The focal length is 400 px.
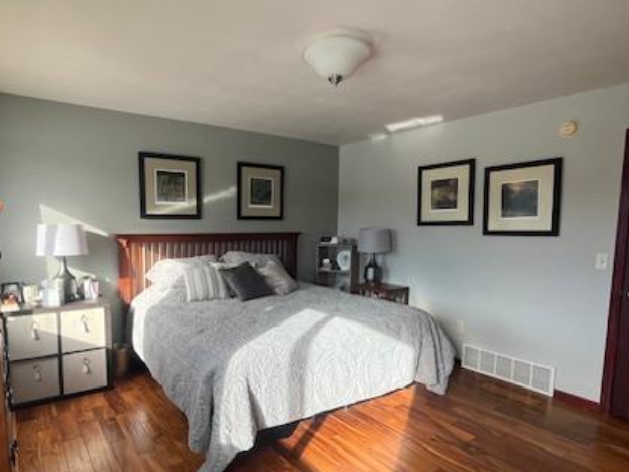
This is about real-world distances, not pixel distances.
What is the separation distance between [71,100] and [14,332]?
1889 millimetres

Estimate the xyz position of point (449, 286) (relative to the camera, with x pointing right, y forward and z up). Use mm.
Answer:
(1316, 4026, -519)

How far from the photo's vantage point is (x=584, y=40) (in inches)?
91.0

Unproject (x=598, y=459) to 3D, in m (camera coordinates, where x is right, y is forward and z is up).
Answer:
(1.66, 2.39, -1.33)

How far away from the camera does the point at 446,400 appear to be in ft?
10.2

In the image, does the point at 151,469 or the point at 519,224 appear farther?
the point at 519,224

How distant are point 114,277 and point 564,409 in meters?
3.85

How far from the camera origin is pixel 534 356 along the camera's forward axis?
3402 mm

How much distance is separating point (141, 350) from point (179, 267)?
77 centimetres

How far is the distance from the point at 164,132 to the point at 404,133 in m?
2.47

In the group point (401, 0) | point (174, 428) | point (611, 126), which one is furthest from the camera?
point (611, 126)

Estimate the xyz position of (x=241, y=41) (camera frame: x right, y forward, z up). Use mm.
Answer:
(-415, 2253, 1055)

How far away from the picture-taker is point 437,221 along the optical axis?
4.12 metres

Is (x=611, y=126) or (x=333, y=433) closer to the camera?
(x=333, y=433)

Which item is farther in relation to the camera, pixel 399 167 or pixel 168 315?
pixel 399 167

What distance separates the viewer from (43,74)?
2685 millimetres

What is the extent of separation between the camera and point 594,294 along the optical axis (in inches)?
123

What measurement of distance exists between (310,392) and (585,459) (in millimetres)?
1678

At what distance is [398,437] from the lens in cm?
250

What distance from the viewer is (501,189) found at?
3648mm

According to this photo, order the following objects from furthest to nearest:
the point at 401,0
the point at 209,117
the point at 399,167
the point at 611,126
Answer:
the point at 399,167
the point at 209,117
the point at 611,126
the point at 401,0

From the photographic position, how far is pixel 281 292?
3607 millimetres

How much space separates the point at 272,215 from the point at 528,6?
123 inches
